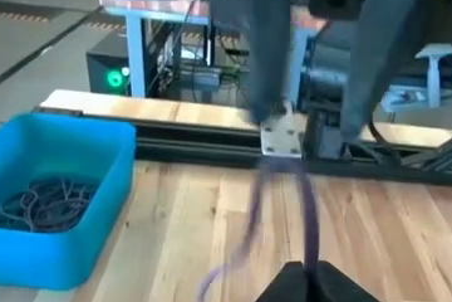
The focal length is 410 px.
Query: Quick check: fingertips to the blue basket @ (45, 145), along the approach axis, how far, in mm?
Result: 342
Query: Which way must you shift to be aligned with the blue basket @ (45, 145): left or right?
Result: left
